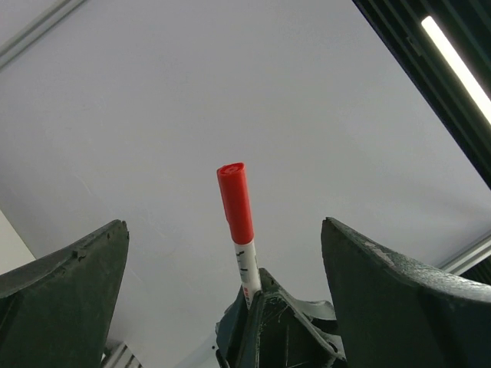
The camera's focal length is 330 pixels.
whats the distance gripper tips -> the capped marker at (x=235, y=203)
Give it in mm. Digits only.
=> 12
